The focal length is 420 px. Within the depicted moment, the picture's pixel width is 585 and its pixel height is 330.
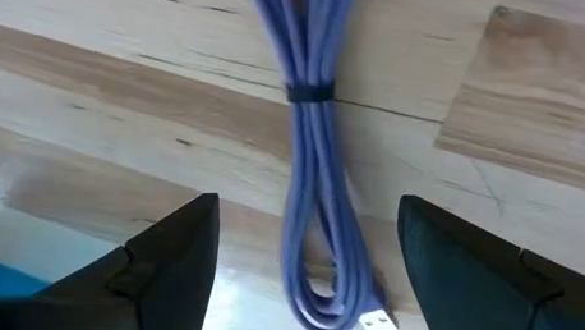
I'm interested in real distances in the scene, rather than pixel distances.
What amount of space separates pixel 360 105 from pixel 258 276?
0.283 feet

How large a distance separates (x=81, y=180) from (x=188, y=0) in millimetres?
94

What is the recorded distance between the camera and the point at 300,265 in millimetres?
151

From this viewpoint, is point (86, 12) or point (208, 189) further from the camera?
point (208, 189)

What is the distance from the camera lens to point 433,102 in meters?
0.119

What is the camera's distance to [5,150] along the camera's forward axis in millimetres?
175

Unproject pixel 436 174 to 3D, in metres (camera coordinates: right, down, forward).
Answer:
(0.045, 0.003, 0.130)

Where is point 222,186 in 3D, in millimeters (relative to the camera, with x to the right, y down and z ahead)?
(-26, 8, 154)

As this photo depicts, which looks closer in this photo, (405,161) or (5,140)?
(405,161)

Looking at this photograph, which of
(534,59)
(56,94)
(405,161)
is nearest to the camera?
(534,59)

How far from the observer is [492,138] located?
12.0 cm

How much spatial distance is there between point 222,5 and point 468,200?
96mm

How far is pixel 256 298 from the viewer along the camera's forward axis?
17.8cm

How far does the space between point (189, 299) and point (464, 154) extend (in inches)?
3.50

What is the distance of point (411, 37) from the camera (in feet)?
0.368

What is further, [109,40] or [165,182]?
[165,182]

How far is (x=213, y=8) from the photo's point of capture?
122mm

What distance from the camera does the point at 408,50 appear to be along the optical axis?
0.374ft

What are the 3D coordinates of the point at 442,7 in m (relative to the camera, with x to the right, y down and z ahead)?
(0.039, -0.041, 0.107)

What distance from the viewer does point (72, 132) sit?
0.523 feet

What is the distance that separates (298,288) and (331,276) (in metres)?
0.015

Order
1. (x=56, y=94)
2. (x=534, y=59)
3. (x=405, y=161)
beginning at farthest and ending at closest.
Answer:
(x=56, y=94)
(x=405, y=161)
(x=534, y=59)
